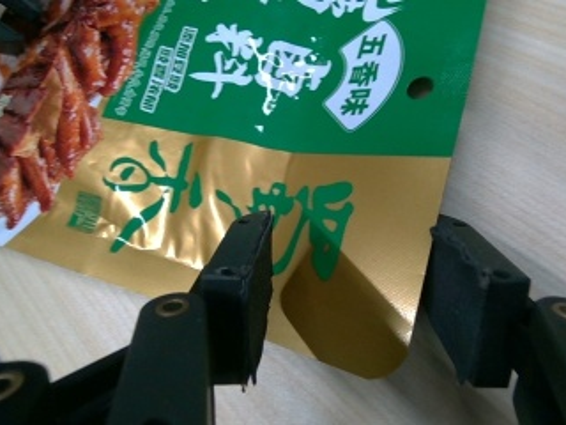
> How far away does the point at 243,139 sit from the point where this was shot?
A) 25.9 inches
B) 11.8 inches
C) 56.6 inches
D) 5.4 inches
D) 5.4 inches
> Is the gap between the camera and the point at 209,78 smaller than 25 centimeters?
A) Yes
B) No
A) Yes
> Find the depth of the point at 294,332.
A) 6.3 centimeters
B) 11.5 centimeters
B) 11.5 centimeters
